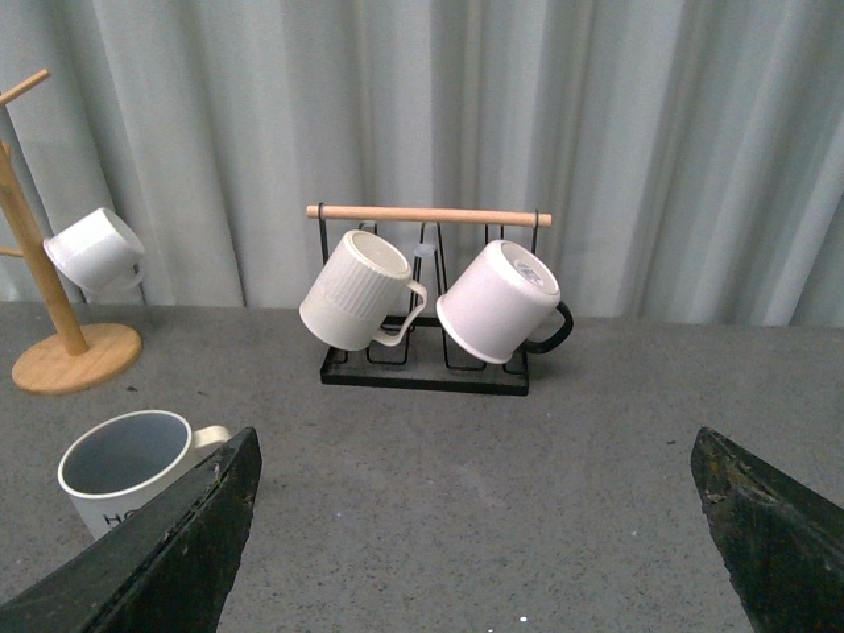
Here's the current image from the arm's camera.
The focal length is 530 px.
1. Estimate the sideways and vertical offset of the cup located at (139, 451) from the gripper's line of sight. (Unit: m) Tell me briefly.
0.224 meters left and 0.213 meters down, then it's aligned.
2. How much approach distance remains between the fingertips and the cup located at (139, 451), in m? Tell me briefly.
Something like 0.217 meters.
